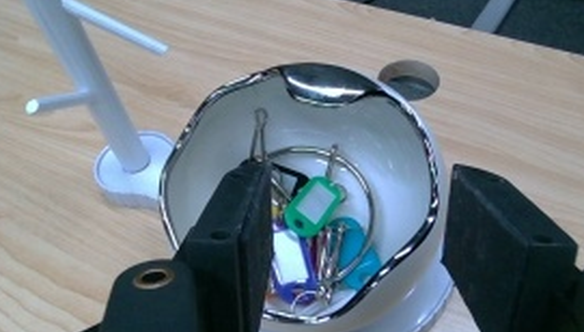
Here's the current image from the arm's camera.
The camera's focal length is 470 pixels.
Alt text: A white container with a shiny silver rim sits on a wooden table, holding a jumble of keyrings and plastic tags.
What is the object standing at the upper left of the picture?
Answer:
It is a white stand with peg-like arms and a round base.
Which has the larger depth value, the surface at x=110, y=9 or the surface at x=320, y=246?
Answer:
the surface at x=110, y=9
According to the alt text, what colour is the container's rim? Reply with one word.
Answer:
Silver
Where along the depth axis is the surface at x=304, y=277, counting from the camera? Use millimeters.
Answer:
~238 mm
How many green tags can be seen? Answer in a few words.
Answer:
One green tag
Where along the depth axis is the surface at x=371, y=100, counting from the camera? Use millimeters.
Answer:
~216 mm
